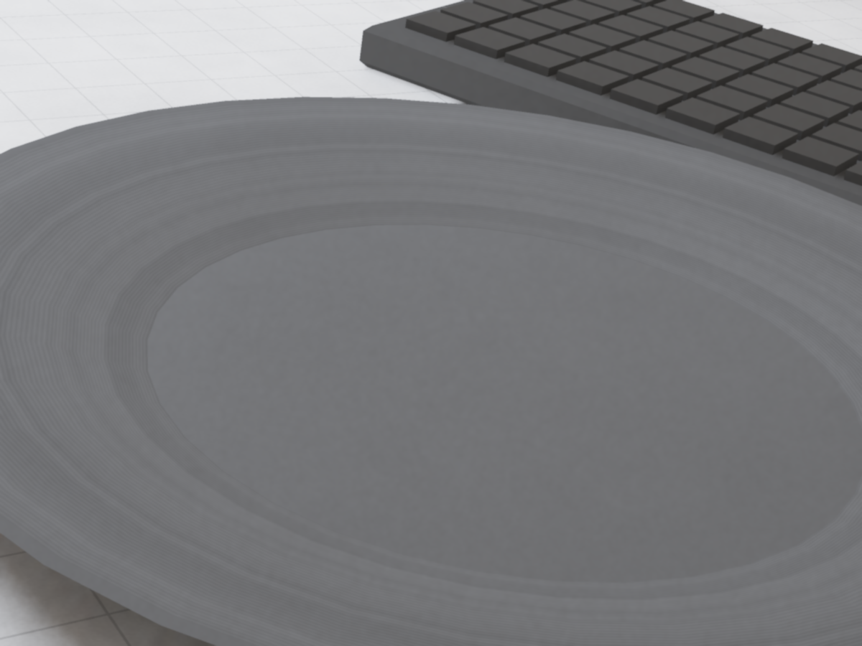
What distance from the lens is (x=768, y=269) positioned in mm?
440

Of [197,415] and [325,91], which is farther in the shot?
[325,91]

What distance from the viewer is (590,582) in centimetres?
31.4

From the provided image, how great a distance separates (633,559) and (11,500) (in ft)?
0.365

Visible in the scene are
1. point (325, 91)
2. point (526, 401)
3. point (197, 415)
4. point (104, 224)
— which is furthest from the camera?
point (325, 91)

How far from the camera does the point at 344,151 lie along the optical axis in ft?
1.521

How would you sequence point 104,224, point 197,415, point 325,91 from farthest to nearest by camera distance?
point 325,91
point 104,224
point 197,415

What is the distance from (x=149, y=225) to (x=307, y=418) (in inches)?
3.31

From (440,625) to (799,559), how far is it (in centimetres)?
8.0

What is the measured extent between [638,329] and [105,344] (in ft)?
0.408

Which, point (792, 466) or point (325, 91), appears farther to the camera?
point (325, 91)

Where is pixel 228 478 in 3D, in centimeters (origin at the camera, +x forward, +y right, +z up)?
(32.8, -3.7, -2.9)

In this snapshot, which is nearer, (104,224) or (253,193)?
(104,224)

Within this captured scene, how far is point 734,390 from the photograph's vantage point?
1.276 feet

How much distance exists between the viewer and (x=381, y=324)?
15.53 inches

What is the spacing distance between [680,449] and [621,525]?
35 mm

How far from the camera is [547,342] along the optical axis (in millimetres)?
397

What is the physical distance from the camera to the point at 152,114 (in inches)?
17.91

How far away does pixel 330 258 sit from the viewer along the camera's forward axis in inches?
16.62

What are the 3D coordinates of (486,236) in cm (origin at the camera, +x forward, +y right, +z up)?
(44.6, 1.4, 2.2)

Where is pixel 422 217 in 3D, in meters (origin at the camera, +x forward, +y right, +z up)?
(0.450, -0.002, 0.027)

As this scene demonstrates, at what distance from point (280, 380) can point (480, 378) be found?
4.3 cm

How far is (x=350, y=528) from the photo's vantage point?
12.56 inches
